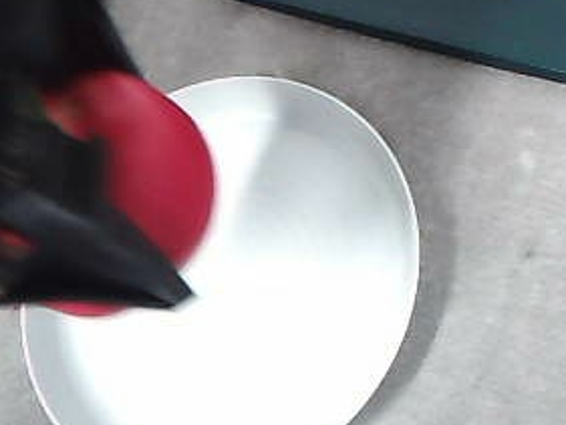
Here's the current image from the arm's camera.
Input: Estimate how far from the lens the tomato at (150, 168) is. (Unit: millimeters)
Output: 275 mm
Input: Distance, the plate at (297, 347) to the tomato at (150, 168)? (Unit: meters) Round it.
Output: 0.14 m
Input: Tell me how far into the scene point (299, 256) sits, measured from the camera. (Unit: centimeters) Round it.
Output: 40 cm
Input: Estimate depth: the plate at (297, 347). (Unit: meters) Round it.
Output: 0.38 m
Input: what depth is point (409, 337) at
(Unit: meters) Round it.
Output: 0.38 m
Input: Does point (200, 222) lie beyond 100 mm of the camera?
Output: Yes
